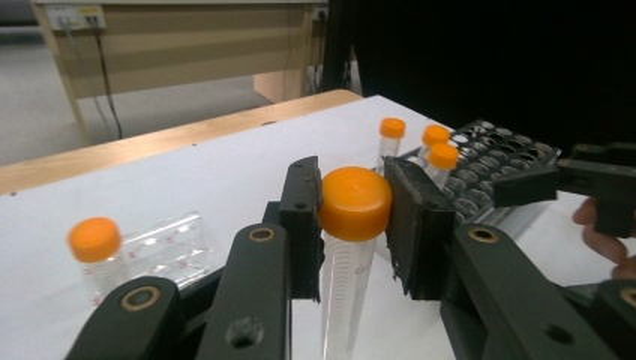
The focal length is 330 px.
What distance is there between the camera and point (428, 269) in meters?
0.080

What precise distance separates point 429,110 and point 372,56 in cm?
39.9

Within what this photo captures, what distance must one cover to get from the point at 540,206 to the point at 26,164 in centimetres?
66.3

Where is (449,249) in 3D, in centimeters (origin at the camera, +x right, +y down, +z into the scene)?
(3.0, 1.6, 7.5)

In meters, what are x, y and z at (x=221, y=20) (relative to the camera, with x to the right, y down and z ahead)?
(-0.447, -0.741, 1.502)

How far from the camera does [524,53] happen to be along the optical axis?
36.54 inches

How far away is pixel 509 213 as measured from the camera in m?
0.329

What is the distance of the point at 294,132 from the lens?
516 mm

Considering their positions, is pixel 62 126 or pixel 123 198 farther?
pixel 62 126

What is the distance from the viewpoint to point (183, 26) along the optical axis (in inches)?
55.86

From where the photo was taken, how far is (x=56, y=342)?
22.8 cm

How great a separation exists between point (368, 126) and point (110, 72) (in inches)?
50.13

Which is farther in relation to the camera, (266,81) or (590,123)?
(266,81)

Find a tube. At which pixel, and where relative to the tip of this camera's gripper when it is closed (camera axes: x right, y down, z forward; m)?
[345, 276], offset (-0.001, 0.029, -0.008)

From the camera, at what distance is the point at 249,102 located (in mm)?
2235

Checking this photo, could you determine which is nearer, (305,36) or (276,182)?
(276,182)

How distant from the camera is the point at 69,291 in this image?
0.852ft

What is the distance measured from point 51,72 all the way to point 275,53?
190.0 centimetres
